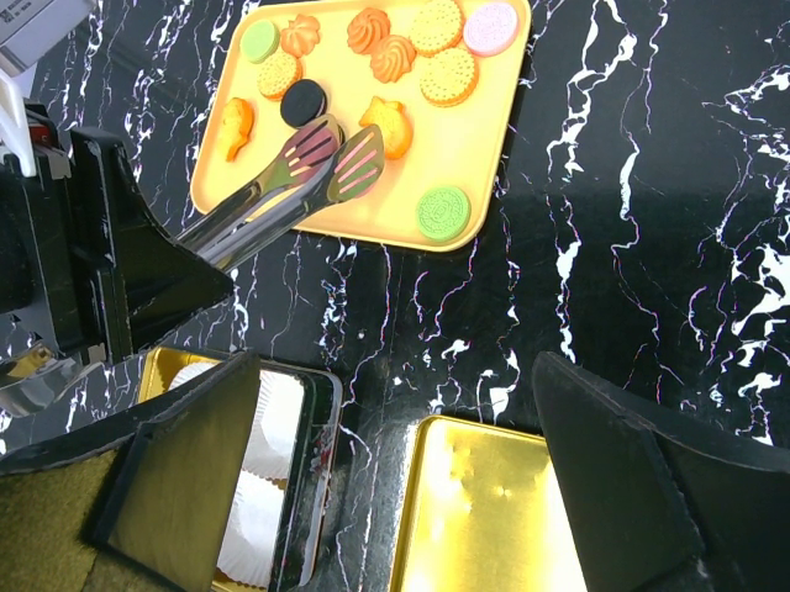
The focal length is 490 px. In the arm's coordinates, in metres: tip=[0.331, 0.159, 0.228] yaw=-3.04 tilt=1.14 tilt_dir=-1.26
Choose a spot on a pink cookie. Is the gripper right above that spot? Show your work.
Pink cookie: pixel (491, 25)
Spot straight below the gripper: (521, 389)
Gap right in the picture ≈ -0.001 m
Gap up in the picture ≈ 0.285 m
Picture right, in the arm's axes = (cos(yaw), sin(yaw)) = (cos(-3.04), sin(-3.04)) = (-0.995, -0.101)
Picture up, in the arm's axes = (-sin(yaw), cos(yaw)) = (0.101, -0.995)
Move = gap right * picture right + gap up * picture up = -0.001 * (-0.995, -0.101) + 0.285 * (0.101, -0.995) = (0.030, -0.283) m
New position = tip + move = (0.331, 0.159) + (0.030, -0.283) = (0.361, -0.124) m
Length of the move = sqrt(0.030^2 + (-0.283)^2) = 0.285 m
Lined up (within 0.02 m)? 0.285 >= 0.02, so no
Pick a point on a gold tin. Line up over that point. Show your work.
Gold tin: pixel (484, 521)
Spot straight below the gripper: (521, 389)
Gap right in the picture ≈ -0.031 m
Gap up in the picture ≈ -0.090 m
Picture right, in the arm's axes = (cos(yaw), sin(yaw)) = (cos(-3.04), sin(-3.04)) = (-0.995, -0.101)
Picture up, in the arm's axes = (-sin(yaw), cos(yaw)) = (0.101, -0.995)
Move = gap right * picture right + gap up * picture up = -0.031 * (-0.995, -0.101) + (-0.090) * (0.101, -0.995) = (0.022, 0.093) m
New position = tip + move = (0.331, 0.159) + (0.022, 0.093) = (0.353, 0.252) m
Length of the move = sqrt(0.022^2 + 0.093^2) = 0.096 m
Lined up already (within 0.02 m)? 0.096 >= 0.02, so no
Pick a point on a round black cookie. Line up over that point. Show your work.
Round black cookie: pixel (303, 104)
Spot straight below the gripper: (521, 389)
Gap right in the picture ≈ -0.177 m
Gap up in the picture ≈ 0.261 m
Picture right, in the arm's axes = (cos(yaw), sin(yaw)) = (cos(-3.04), sin(-3.04)) = (-0.995, -0.101)
Picture up, in the arm's axes = (-sin(yaw), cos(yaw)) = (0.101, -0.995)
Move = gap right * picture right + gap up * picture up = -0.177 * (-0.995, -0.101) + 0.261 * (0.101, -0.995) = (0.202, -0.242) m
New position = tip + move = (0.331, 0.159) + (0.202, -0.242) = (0.533, -0.083) m
Length of the move = sqrt(0.202^2 + (-0.242)^2) = 0.315 m
Lined up already (within 0.02 m)? 0.315 >= 0.02, so no
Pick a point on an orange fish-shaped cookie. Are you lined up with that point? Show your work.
Orange fish-shaped cookie: pixel (385, 114)
Spot straight below the gripper: (521, 389)
Gap right in the picture ≈ -0.091 m
Gap up in the picture ≈ 0.224 m
Picture right, in the arm's axes = (cos(yaw), sin(yaw)) = (cos(-3.04), sin(-3.04)) = (-0.995, -0.101)
Picture up, in the arm's axes = (-sin(yaw), cos(yaw)) = (0.101, -0.995)
Move = gap right * picture right + gap up * picture up = -0.091 * (-0.995, -0.101) + 0.224 * (0.101, -0.995) = (0.113, -0.214) m
New position = tip + move = (0.331, 0.159) + (0.113, -0.214) = (0.444, -0.055) m
Length of the move = sqrt(0.113^2 + (-0.214)^2) = 0.242 m
Lined up (within 0.02 m)? 0.242 >= 0.02, so no
